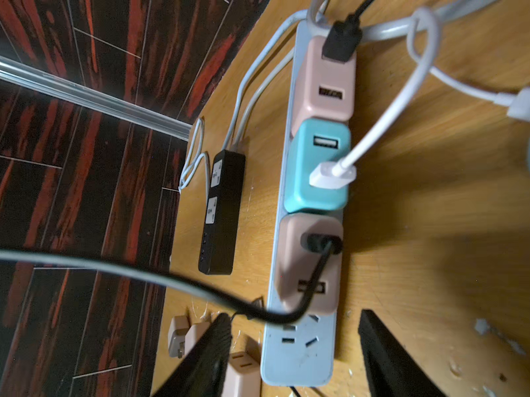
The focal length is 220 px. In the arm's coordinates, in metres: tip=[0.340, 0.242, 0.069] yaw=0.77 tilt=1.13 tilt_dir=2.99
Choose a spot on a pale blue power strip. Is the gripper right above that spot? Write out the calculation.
Pale blue power strip: at (299, 357)
Spot straight below the gripper: (375, 312)
Error right in the picture ≈ -0.037 m
Error up in the picture ≈ -0.025 m
Picture right, in the arm's axes = (cos(yaw), sin(yaw)) = (cos(0.77), sin(0.77)) = (0.718, 0.696)
Picture up, in the arm's axes = (-sin(yaw), cos(yaw)) = (-0.696, 0.718)
Move = error right * picture right + error up * picture up = -0.037 * (0.718, 0.696) + (-0.025) * (-0.696, 0.718) = (-0.009, -0.044) m
Goal = tip + move = (0.340, 0.242) + (-0.009, -0.044) = (0.331, 0.198) m
Distance to move = sqrt((-0.009)^2 + (-0.044)^2) = 0.045 m
Lined up (within 0.02 m)? 0.045 >= 0.02, so no
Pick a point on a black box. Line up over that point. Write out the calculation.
Black box: at (222, 212)
Spot straight below the gripper: (375, 312)
Error right in the picture ≈ -0.191 m
Error up in the picture ≈ 0.095 m
Picture right, in the arm's axes = (cos(yaw), sin(yaw)) = (cos(0.77), sin(0.77)) = (0.718, 0.696)
Picture up, in the arm's axes = (-sin(yaw), cos(yaw)) = (-0.696, 0.718)
Move = error right * picture right + error up * picture up = -0.191 * (0.718, 0.696) + 0.095 * (-0.696, 0.718) = (-0.203, -0.065) m
Goal = tip + move = (0.340, 0.242) + (-0.203, -0.065) = (0.137, 0.177) m
Distance to move = sqrt((-0.203)^2 + (-0.065)^2) = 0.213 m
Already lined up (within 0.02 m)? 0.213 >= 0.02, so no
